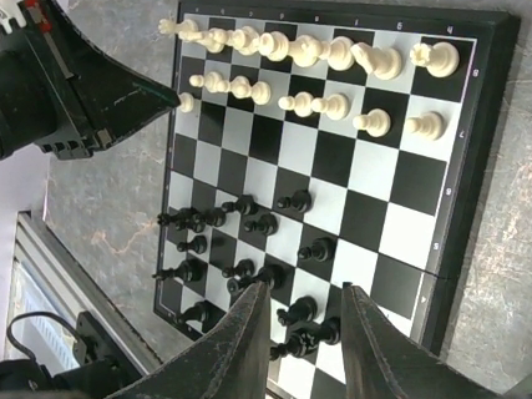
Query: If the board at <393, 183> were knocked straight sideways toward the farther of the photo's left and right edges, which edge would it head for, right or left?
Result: Left.
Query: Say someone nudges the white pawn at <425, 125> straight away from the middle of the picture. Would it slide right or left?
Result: Right.
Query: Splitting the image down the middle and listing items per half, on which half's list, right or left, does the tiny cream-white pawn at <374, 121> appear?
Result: Right.
